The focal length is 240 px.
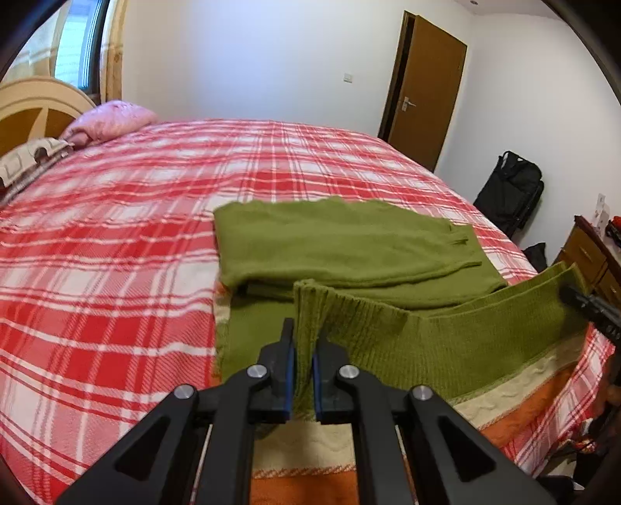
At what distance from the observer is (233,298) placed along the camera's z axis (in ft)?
0.636

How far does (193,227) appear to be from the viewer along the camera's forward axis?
28.8cm

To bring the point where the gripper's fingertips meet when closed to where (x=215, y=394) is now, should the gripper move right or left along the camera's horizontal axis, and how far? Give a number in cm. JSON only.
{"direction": "left", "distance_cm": 3.0}

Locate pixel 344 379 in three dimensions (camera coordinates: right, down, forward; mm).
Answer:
(14, 39, 74)

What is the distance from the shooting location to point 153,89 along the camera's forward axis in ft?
4.414

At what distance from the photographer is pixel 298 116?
74.24 inches

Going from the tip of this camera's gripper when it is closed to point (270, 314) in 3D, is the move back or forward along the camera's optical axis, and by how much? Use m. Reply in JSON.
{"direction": "forward", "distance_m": 0.060}

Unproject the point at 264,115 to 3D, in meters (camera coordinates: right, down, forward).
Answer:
(-0.350, -1.344, 1.822)

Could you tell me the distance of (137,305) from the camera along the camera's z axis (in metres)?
0.179

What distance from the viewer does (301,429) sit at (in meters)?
0.126

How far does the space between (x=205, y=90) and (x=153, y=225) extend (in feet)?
6.656

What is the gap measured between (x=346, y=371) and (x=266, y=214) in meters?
0.248

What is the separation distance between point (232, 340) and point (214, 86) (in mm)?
2229

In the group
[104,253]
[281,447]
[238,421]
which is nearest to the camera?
[238,421]

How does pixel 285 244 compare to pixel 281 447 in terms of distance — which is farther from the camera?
pixel 285 244

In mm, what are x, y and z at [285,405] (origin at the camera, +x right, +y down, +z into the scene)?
(-6, 46, 68)

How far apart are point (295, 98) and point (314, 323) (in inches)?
88.99

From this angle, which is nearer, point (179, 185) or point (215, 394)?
point (215, 394)

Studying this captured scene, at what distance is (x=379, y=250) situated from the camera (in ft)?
0.902

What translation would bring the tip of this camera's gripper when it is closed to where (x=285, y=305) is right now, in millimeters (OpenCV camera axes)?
(-15, 0, 71)

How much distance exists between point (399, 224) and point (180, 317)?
0.330 meters

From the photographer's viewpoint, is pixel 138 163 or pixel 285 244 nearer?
pixel 285 244

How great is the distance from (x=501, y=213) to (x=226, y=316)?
214.7cm

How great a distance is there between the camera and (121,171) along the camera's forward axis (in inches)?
16.59

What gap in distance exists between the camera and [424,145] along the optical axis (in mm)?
2146

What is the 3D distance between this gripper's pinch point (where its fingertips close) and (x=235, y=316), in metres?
0.074

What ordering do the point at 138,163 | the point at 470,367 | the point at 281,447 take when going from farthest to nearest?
the point at 138,163
the point at 470,367
the point at 281,447
